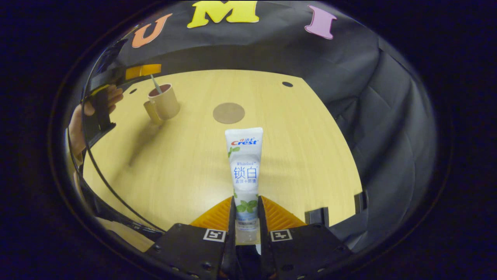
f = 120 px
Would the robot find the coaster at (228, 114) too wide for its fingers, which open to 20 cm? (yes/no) no
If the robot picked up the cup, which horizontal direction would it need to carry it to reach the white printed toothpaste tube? right
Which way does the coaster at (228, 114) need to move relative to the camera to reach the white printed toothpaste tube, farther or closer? closer
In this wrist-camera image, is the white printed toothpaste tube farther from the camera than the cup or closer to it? closer
